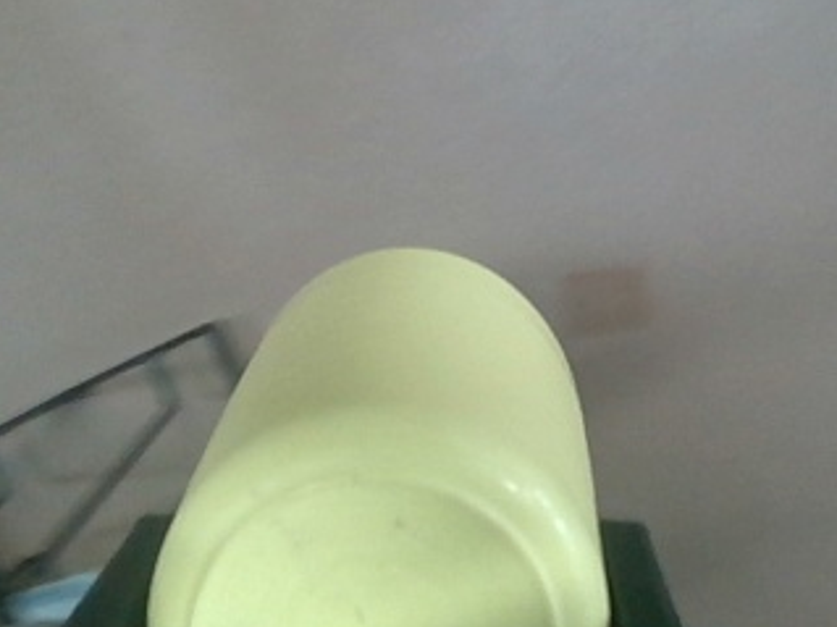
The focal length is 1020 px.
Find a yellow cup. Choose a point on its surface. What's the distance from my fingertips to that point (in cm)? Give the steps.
Where the fingertips would meet: pixel (399, 567), depth ~ 16.4 cm
Yellow cup: pixel (381, 615), depth ~ 12.1 cm
Ahead = object depth - fingertip depth = 12.1 - 16.4 = -4.3 cm
Right of the fingertips ~ 0.1 cm
Down from the fingertips ~ -1.0 cm
Distance = sqrt(ahead**2 + right**2 + down**2) = sqrt((-4.3)**2 + 0.1**2 + (-1.0)**2) = 4.4 cm
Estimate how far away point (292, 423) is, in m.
0.12
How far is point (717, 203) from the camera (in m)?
0.36
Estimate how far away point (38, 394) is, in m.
0.39
